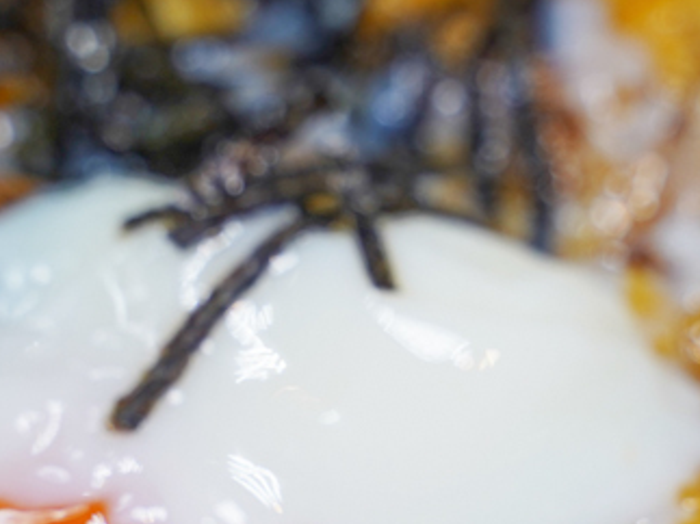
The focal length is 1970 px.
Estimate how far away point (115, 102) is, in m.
0.192
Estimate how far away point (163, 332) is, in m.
0.159
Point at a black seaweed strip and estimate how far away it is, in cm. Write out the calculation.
Pixel: (204, 323)
Opposite edges: (113, 427), (302, 215)
Apparent span = √((302 - 113)² + (427 - 215)²) = 284 px
Actual span ≈ 2.2 cm
Depth = focal length × actual span / apparent span = 1970 × 2.2 / 284 = 15.3 cm
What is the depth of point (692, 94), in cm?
18.9
